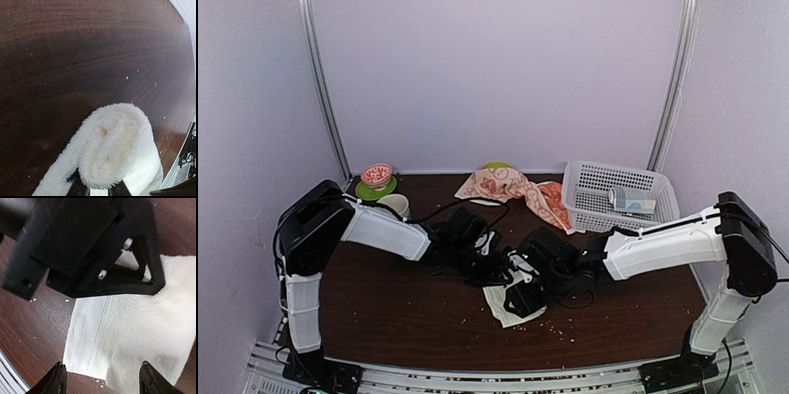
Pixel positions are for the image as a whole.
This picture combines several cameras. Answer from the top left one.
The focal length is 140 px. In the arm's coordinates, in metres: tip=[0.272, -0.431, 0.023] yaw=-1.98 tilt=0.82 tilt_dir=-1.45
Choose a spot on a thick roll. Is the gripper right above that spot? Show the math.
Thick roll: pixel (115, 145)
Going straight down, the gripper lands at: (86, 165)
Gap right in the picture: about 0.000 m
Gap up in the picture: about 0.026 m
Picture right, in the arm's axes = (cos(yaw), sin(yaw)) = (cos(-1.98), sin(-1.98)) = (-0.398, -0.917)
Picture up, in the arm's axes = (-sin(yaw), cos(yaw)) = (0.917, -0.398)
Move = gap right * picture right + gap up * picture up = 0.000 * (-0.398, -0.917) + 0.026 * (0.917, -0.398) = (0.024, -0.010) m
Target = tip + move = (0.272, -0.431) + (0.024, -0.010) = (0.296, -0.441) m
Distance to move = sqrt(0.024^2 + (-0.010)^2) = 0.026 m
Lined up (within 0.02 m)? 0.026 >= 0.02, so no
